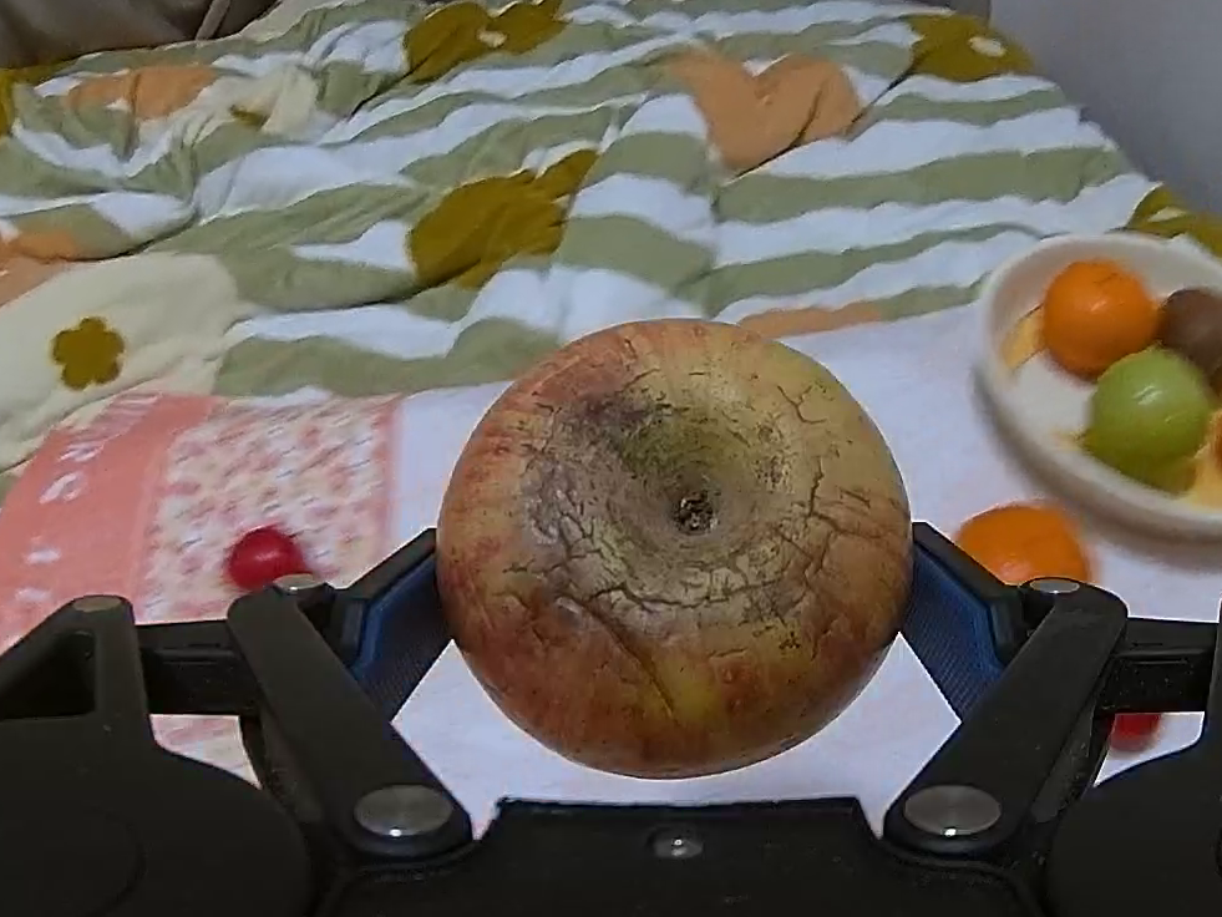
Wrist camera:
Which horizontal direction in the camera image points from the blemished brown apple toward the small red fruit near x=255, y=552: right or left?
1. left
2. right
1
Which has fewer pixel columns between it and the image's right edge: the small red fruit near x=255, y=552 or the blemished brown apple?
1. the small red fruit
2. the blemished brown apple
2
If a fog effect that thickens with distance were added to this image, which of the small red fruit near x=255, y=552 or the blemished brown apple would look more washed out?
1. the small red fruit
2. the blemished brown apple
1
